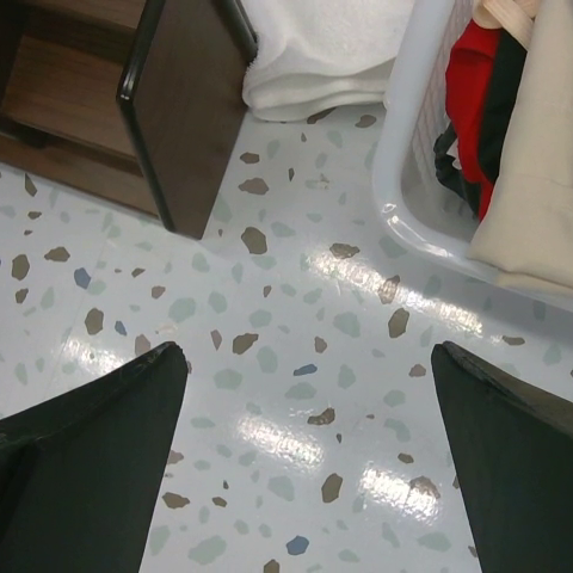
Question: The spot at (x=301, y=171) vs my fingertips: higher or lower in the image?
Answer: higher

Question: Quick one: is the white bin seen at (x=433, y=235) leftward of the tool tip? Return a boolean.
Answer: false

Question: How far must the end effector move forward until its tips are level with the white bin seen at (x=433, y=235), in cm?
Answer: 7.4 cm

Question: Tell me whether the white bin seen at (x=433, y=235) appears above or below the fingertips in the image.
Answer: above

